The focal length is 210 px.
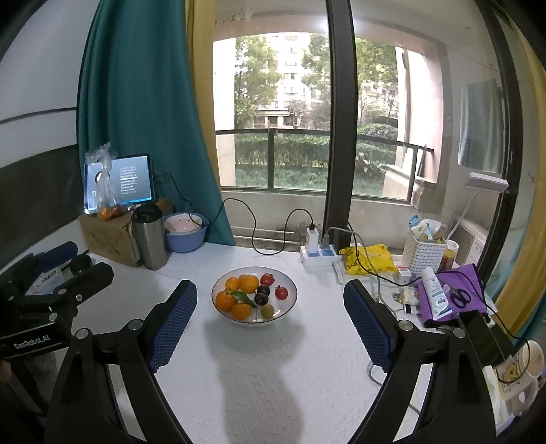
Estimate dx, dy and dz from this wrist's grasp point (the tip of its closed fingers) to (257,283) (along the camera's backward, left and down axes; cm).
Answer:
(-30.4, 2.7, 9.1)

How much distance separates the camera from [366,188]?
203.0 centimetres

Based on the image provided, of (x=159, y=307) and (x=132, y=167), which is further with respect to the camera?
(x=132, y=167)

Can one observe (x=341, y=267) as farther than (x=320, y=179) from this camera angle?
No

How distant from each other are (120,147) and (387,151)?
220.4cm

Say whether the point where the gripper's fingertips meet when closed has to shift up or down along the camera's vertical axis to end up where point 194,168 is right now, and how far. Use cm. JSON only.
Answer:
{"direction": "up", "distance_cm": 18.8}

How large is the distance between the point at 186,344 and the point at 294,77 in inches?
75.93

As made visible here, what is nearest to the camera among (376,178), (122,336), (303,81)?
(122,336)

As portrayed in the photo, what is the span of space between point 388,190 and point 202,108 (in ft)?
7.024

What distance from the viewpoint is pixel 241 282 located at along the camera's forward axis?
1.424 ft

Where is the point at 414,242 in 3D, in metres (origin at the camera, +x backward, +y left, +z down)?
(-0.434, -0.360, 0.048)

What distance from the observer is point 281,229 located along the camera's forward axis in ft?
6.883

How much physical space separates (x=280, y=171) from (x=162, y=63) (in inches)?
64.92

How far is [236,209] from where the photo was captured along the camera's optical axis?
7.131 ft

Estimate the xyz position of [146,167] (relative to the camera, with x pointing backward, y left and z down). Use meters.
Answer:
(-0.593, 0.409, -0.185)

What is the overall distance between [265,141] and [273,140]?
90 millimetres

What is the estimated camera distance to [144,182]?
1.922 feet

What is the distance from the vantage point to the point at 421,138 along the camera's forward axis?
1754mm

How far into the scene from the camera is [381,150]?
1.845m

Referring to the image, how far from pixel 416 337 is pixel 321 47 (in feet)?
6.835

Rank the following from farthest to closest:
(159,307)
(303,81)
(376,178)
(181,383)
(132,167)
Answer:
(376,178)
(303,81)
(132,167)
(181,383)
(159,307)

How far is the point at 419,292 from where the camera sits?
1.192ft

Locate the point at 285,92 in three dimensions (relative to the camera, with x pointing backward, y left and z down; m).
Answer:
(-1.558, -0.134, -1.129)

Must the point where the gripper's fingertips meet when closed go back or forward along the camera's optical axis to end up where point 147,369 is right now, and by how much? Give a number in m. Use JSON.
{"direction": "back", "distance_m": 0.080}

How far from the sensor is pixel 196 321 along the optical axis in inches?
14.40

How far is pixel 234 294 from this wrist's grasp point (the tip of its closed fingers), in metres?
0.283

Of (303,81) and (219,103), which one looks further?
(219,103)
